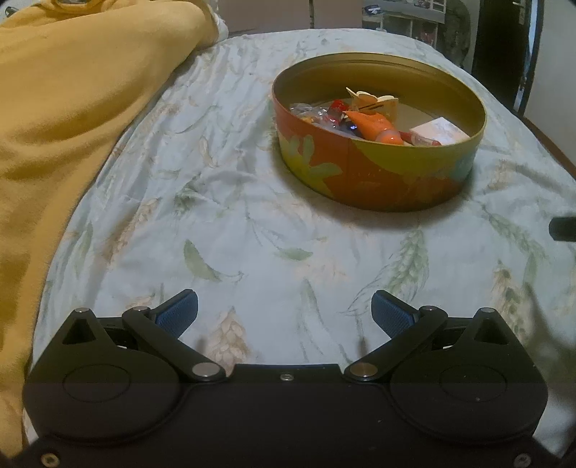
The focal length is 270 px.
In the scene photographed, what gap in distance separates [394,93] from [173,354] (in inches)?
18.37

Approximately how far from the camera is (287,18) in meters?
1.575

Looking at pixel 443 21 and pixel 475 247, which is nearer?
pixel 475 247

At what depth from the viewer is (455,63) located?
6.814 feet

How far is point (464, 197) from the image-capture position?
25.1cm

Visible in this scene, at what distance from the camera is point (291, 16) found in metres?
1.561

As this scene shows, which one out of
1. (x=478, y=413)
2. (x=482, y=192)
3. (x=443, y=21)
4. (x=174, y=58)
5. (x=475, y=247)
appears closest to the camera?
(x=478, y=413)

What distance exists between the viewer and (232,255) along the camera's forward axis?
23.0 centimetres

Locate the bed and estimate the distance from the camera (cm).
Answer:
(223,223), 25.2 cm

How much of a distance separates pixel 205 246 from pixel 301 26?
82.15 inches

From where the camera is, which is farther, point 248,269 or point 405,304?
point 248,269

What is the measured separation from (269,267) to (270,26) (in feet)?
6.902

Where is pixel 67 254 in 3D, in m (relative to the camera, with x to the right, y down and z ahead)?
(-0.245, 0.030, 0.225)

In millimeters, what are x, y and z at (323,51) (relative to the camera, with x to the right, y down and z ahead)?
(90, -439, 565)

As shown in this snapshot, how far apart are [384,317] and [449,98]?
0.362 m

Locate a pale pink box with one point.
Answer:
(439, 130)

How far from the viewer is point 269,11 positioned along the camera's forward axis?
5.001 ft

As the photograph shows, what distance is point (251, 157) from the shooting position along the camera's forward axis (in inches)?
12.17

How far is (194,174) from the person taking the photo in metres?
0.295
